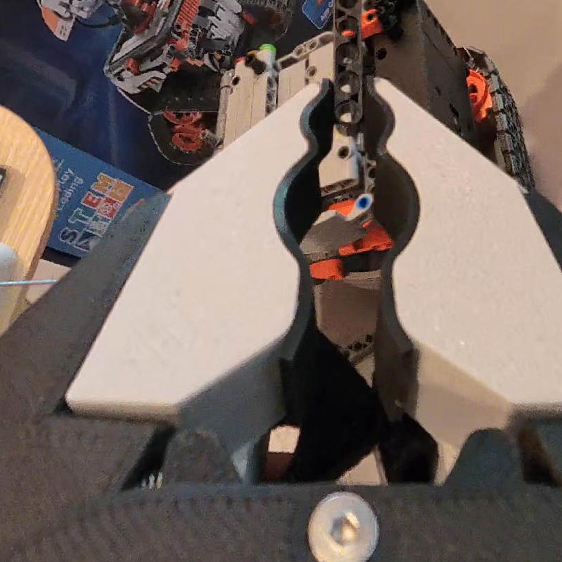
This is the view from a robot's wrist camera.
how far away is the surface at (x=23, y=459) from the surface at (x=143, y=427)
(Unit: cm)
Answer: 1.2 centimetres
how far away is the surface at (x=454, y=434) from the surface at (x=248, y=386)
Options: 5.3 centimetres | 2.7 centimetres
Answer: 2.7 centimetres
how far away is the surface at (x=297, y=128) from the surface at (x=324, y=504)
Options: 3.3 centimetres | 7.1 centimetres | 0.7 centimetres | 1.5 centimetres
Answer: 7.1 centimetres
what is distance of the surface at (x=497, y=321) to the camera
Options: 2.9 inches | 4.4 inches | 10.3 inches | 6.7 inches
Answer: 2.9 inches
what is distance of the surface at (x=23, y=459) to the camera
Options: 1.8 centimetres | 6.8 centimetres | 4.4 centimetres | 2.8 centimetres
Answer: 6.8 centimetres
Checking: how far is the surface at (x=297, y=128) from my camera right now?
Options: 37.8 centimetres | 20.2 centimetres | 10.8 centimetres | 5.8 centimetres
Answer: 10.8 centimetres
